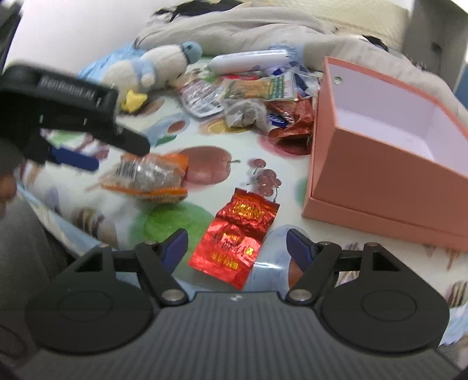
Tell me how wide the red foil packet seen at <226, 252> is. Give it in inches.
About 2.1 inches

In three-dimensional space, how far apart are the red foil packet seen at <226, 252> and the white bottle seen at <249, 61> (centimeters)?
About 50.5 centimeters

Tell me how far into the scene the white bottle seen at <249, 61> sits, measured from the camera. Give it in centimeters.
About 51.7 centimeters

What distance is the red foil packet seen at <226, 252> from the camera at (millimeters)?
About 195 millimeters

